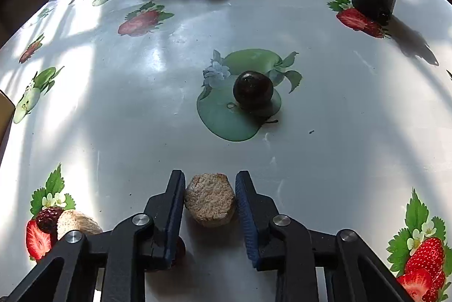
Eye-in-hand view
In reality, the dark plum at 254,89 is 0.027 meters wide.
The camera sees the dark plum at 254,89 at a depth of 0.143 meters.
